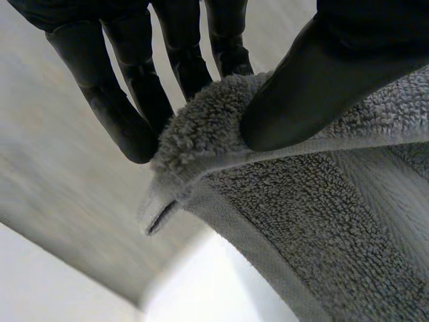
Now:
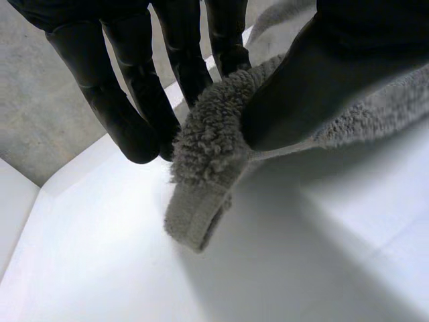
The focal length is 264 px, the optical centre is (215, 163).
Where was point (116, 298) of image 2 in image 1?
out of view
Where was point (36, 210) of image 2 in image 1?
out of view
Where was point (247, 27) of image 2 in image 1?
hidden
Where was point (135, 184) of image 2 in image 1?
out of view
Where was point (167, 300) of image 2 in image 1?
out of view
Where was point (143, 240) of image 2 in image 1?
out of view
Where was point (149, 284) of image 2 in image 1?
out of view
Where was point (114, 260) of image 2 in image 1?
out of view
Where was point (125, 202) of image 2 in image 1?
out of view
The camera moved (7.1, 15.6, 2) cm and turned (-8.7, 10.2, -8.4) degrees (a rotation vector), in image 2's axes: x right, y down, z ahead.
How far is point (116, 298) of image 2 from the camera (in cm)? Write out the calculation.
Same point in image 1: out of view, so can't triangulate
Depth by eye ≈ 20.3 cm
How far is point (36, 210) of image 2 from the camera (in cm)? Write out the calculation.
Same point in image 1: out of view, so can't triangulate
Depth by eye ≈ 46.0 cm
